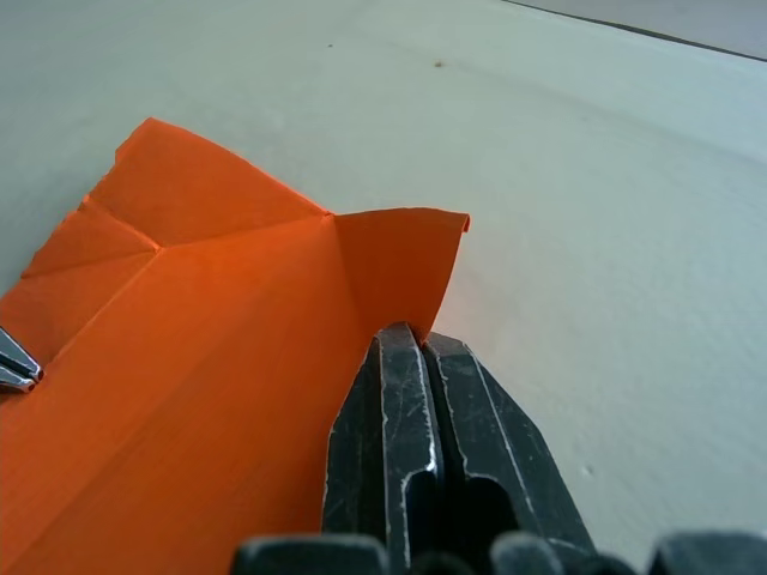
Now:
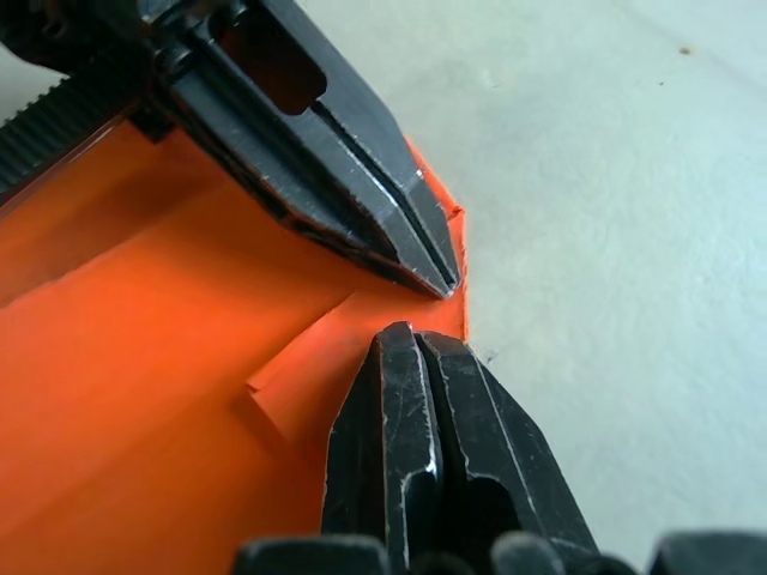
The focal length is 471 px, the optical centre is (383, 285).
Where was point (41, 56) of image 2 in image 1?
out of view
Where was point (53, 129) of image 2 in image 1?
out of view
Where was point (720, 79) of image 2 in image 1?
[471, 79]
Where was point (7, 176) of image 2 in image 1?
moved
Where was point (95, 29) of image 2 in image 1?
out of view
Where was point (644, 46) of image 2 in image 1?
[410, 69]
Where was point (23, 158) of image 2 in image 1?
moved
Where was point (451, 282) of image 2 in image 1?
moved
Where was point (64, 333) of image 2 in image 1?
out of view
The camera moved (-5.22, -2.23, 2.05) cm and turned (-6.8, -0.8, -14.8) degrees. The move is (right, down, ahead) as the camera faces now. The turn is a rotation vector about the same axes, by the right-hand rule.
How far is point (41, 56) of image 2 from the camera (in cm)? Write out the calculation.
Match in image 1: out of view, so can't triangulate
Depth by eye ≈ 9.4 cm
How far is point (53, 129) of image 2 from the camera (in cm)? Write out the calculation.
Match in image 1: out of view, so can't triangulate
Depth by eye ≈ 8.6 cm
